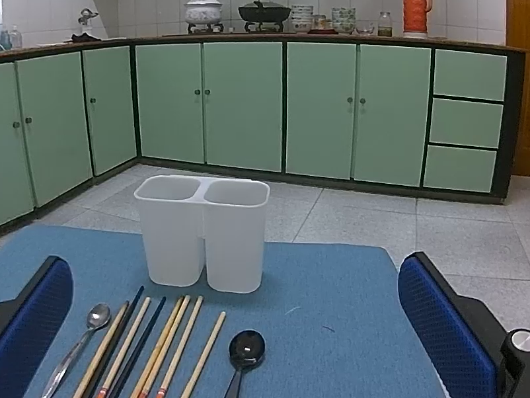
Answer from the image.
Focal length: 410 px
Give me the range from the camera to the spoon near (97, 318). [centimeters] 40.5 cm
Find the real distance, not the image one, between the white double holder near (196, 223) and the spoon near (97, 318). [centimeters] 16.0 cm
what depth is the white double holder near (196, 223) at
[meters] 0.451 m
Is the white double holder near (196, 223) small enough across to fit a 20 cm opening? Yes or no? yes
